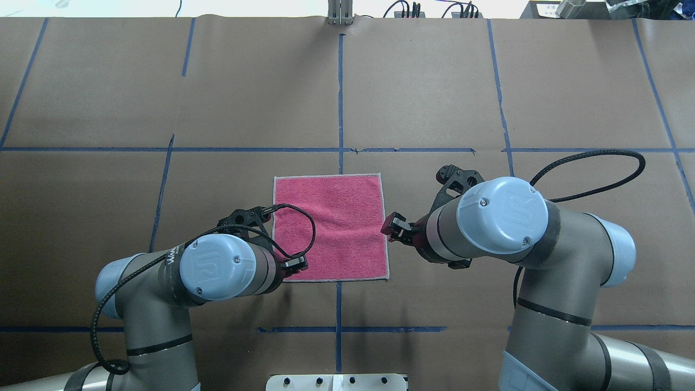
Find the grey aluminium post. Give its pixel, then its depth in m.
(340, 12), 0.989 m
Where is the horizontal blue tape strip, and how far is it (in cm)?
(2, 148), 89.0 cm
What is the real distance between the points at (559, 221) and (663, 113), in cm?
81.4
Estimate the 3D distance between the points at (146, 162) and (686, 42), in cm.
143.0
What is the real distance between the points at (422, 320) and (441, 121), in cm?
46.9
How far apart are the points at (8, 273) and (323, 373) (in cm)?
68.4
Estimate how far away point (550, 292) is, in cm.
39.8
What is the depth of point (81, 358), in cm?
73.1
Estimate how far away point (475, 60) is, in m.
0.991
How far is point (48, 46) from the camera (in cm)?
99.4
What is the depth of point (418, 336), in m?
0.755
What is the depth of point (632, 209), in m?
0.854
